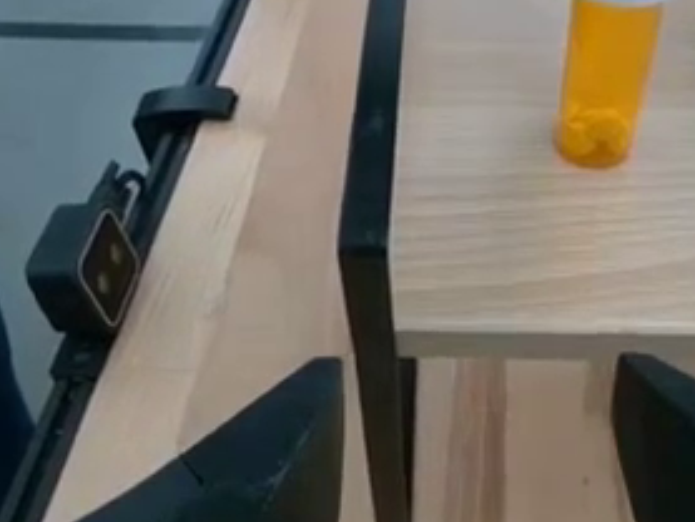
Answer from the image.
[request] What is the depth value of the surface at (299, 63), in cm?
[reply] 52.8 cm, roughly.
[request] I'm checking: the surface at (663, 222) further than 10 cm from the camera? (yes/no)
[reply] Yes
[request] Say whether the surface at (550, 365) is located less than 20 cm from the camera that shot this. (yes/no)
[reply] No
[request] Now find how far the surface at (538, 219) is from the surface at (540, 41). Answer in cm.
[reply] roughly 8.6 cm
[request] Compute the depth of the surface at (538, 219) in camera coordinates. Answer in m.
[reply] It's roughly 0.221 m from the lens.
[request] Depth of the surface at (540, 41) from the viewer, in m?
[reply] The depth is 0.276 m.
